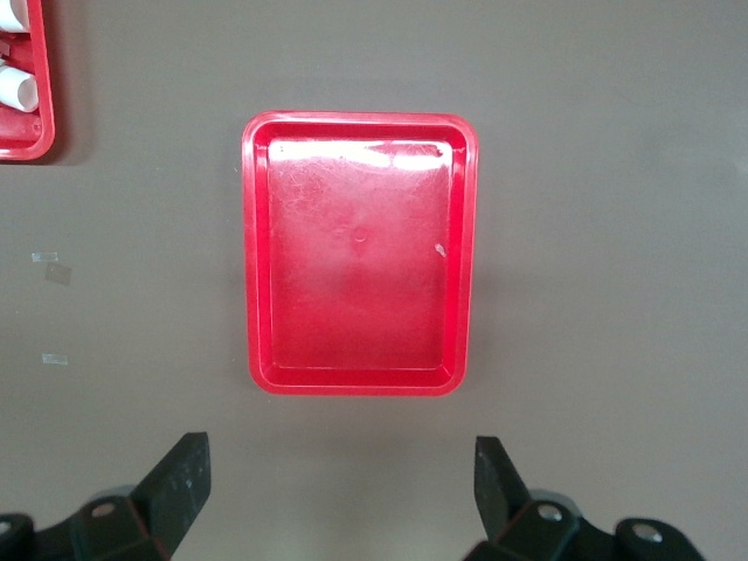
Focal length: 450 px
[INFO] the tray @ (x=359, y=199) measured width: 263 mm
